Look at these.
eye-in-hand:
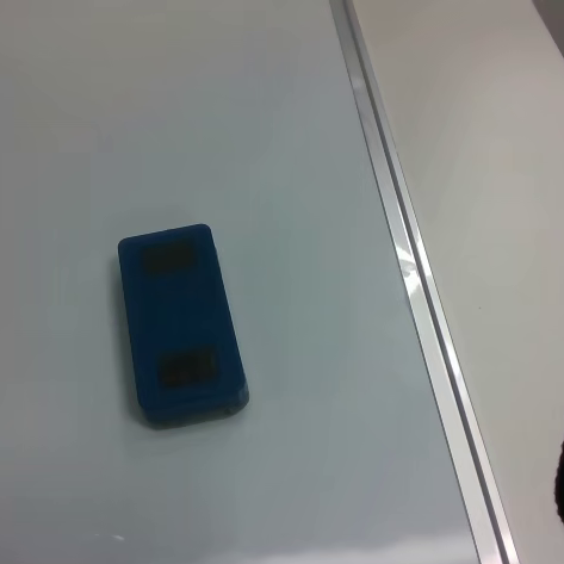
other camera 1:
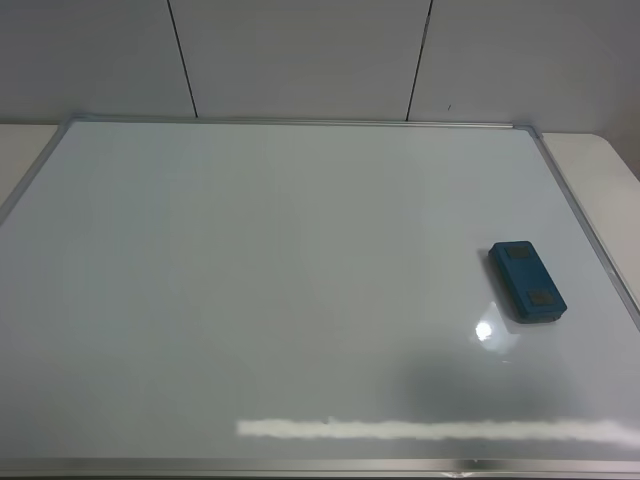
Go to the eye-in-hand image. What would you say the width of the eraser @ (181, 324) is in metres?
0.056m

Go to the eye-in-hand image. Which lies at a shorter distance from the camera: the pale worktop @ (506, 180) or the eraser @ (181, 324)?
the eraser

